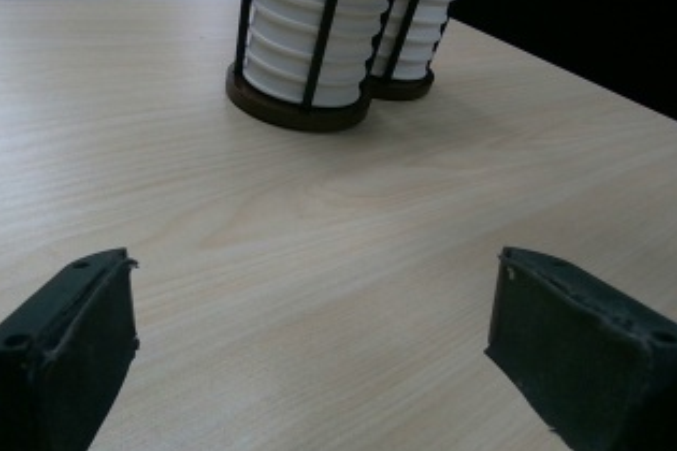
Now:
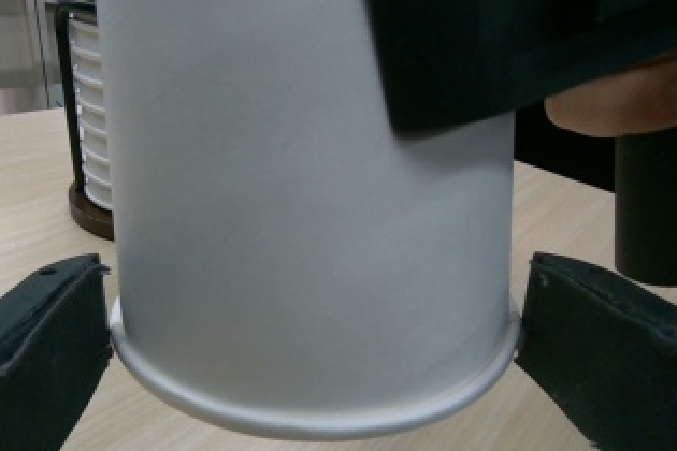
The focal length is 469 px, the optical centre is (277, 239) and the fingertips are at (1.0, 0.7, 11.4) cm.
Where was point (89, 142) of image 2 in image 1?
[259, 26]
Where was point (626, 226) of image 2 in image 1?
out of view
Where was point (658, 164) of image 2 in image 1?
out of view
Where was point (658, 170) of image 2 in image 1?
out of view
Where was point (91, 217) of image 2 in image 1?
[249, 98]
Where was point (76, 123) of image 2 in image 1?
[249, 5]
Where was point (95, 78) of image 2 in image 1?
out of view
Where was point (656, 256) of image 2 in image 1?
out of view
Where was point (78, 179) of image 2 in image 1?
[238, 61]
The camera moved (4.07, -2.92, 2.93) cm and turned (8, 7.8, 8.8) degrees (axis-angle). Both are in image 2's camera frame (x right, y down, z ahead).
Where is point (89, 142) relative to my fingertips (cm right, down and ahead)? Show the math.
Match in image 1: (259, 26)
Lens distortion: small
With the camera's turn undone = (259, 26) rotated by (-8, -7.8, -8.8) degrees = (170, 107)
Disparity in x = 170 − 89 = 81 px
Pixels from centre = 170 − 277 = -107 px
Depth = (focal length × move right − pixels from centre × move ahead) ÷ disparity = (469 × 4.07 − (-107) × 2.93) ÷ 81 = (1908.83 − (-313.51)) ÷ 81 = 2222.34 ÷ 81 = 27.4 cm
Right of the camera = (x − centre x) × depth ÷ focal length = (89 − 277) × 27.4 ÷ 469 = -11.0 cm
Down from the camera = (y − centre y) × depth ÷ focal length = (142 − 239) × 27.4 ÷ 469 = -5.7 cm
Offset = (right, down, depth) − fingertips = (-11.0, -5.7, 27.4) − (1.0, 0.7, 11.4) = (-12.0, -6.4, 16.0) cm
Between the fingers? no
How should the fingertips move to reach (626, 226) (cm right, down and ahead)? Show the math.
Match in image 1: out of view, so can't triangulate
Depth ≈ 13.7 cm
Right of the camera = (x − centre x) × depth ÷ focal length = (626 − 277) × 13.7 ÷ 469 = 10.2 cm
Down from the camera = (y − centre y) × depth ÷ focal length = (226 − 239) × 13.7 ÷ 469 = -0.4 cm
Offset = (right, down, depth) − fingertips = (10.2, -0.4, 13.7) − (1.0, 0.7, 11.4) = (9.2, -1.1, 2.3) cm
Between the fingers? no
